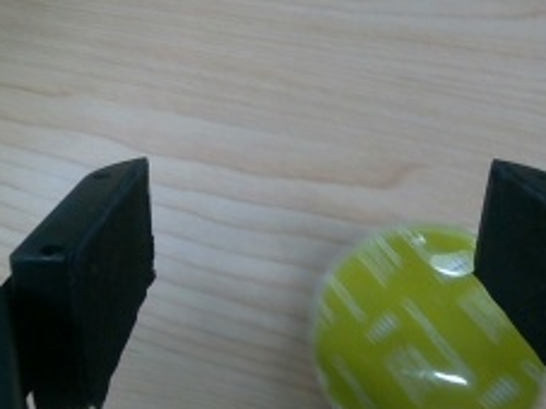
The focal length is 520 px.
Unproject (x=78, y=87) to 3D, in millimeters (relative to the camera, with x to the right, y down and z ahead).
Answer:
(-76, -46, 201)

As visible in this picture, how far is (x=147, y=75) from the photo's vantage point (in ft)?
0.671

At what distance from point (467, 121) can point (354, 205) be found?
0.059 metres

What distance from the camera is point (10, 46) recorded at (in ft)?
0.693

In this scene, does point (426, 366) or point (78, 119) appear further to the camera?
point (78, 119)

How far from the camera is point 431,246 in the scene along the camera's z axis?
15.8 centimetres

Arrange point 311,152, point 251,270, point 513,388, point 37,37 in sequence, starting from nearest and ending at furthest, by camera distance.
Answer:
point 513,388, point 251,270, point 311,152, point 37,37

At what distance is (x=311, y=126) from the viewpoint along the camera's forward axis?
19.5 cm

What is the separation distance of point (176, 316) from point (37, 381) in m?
0.087

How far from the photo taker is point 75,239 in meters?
0.071

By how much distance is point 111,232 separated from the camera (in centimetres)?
8.1

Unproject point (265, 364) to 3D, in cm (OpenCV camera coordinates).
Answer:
(-0.2, 4.6, 15.3)

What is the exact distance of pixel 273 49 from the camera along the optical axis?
0.213m

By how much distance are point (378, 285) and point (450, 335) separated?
0.023 metres

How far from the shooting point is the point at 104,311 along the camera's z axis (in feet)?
0.255

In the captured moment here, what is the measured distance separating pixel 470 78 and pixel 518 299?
0.140 meters

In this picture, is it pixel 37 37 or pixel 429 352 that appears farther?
pixel 37 37

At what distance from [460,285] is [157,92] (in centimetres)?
12.8

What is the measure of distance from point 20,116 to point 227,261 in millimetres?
99

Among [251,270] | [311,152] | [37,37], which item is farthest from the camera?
[37,37]

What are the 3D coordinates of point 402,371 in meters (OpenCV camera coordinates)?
(0.034, 0.044, 0.141)

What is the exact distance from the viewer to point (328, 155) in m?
0.188

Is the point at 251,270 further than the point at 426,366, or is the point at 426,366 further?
the point at 251,270
